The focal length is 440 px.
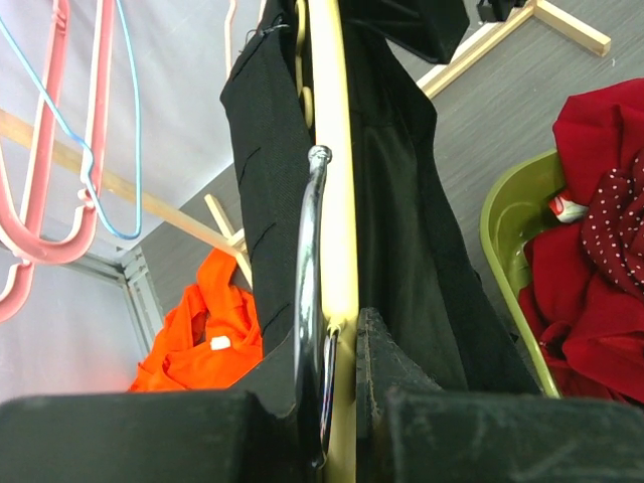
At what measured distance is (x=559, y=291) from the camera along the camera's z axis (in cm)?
42.2

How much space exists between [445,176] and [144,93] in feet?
1.515

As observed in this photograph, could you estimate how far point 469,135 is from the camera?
0.622 meters

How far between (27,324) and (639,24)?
95.9cm

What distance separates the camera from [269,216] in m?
0.221

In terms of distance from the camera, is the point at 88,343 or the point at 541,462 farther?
the point at 88,343

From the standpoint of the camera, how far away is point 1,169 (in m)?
0.290

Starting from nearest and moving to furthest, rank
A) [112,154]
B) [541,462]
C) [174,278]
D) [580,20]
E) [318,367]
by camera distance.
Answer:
[541,462], [318,367], [580,20], [112,154], [174,278]

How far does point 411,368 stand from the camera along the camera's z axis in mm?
88

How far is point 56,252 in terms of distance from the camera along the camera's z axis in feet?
1.022

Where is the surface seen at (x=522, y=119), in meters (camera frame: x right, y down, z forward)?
(0.282, -0.171, 0.595)

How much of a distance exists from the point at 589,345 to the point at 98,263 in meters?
0.816

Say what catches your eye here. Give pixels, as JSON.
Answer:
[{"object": "cream hanger", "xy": [337, 149]}]

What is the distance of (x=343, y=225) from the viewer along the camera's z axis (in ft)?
0.417

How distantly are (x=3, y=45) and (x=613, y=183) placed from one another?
0.689m

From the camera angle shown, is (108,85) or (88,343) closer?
(108,85)

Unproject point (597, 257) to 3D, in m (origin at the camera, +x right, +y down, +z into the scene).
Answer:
(0.259, 0.015, 0.393)

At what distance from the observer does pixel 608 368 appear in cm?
34.4
